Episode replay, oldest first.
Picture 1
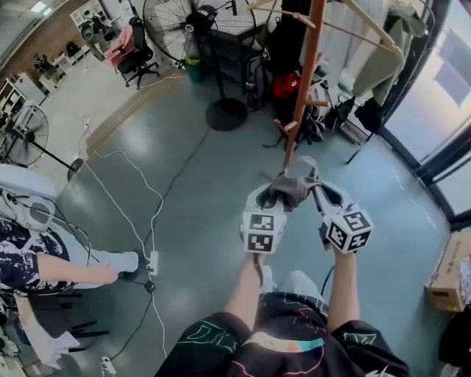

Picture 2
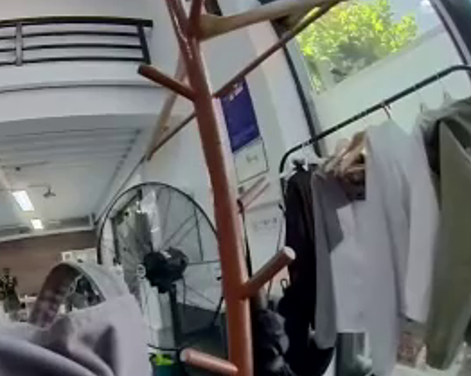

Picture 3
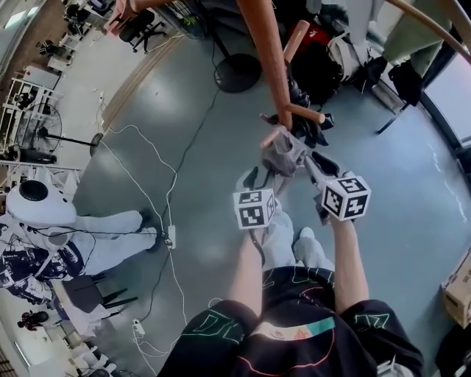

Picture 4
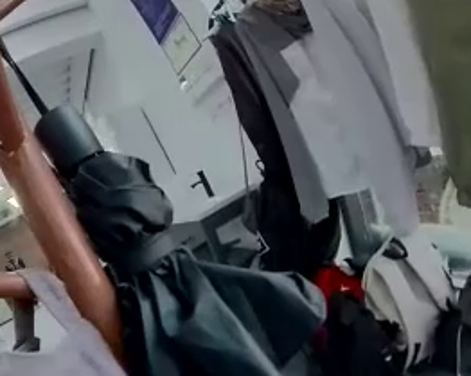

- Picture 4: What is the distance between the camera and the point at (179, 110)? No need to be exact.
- I'd estimate 1.7 m.
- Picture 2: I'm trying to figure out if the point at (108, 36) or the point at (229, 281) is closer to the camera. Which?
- It's the point at (229, 281).
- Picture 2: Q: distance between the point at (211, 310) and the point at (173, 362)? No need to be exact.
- About 0.6 m.
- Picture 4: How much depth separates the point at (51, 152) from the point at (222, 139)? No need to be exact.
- It's 1.4 m farther away.
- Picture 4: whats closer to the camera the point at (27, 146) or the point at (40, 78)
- The point at (27, 146) is closer.
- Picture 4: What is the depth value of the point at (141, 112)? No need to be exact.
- Estimated at 2.1 m.
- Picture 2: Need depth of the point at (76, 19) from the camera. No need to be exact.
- The camera is 2.4 m from the point at (76, 19).
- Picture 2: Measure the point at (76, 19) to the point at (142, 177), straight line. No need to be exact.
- Best guess: 2.0 m.
